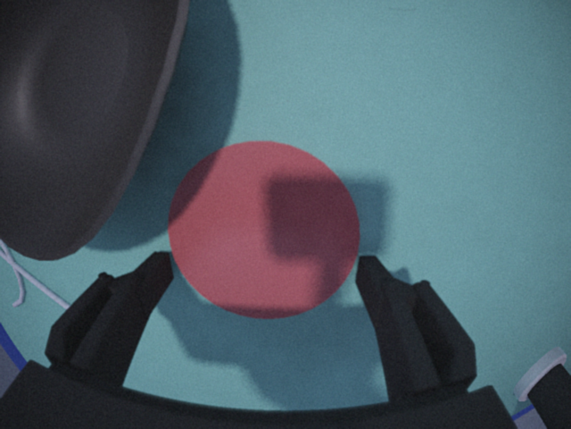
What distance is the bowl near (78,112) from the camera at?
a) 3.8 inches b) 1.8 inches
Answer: a
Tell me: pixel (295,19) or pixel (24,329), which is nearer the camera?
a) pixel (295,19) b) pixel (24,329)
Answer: a
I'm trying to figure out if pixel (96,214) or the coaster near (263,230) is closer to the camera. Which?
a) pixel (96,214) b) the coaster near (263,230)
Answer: a
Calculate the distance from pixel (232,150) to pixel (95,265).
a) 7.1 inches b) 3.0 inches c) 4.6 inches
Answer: c
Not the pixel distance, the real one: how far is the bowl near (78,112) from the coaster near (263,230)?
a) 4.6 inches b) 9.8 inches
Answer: a
